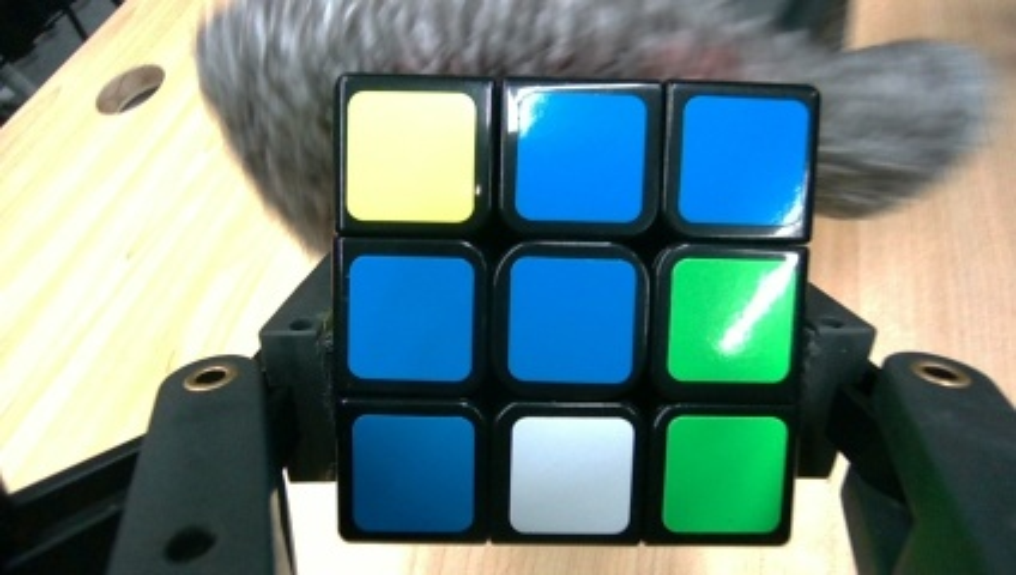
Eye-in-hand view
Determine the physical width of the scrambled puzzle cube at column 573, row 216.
6.3 cm

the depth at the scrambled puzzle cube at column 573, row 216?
6.9 cm

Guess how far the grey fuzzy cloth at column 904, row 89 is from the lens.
9.3 cm

